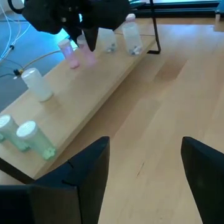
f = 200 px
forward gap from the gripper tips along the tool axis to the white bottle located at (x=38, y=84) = 28 cm
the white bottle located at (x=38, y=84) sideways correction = 18 cm to the left
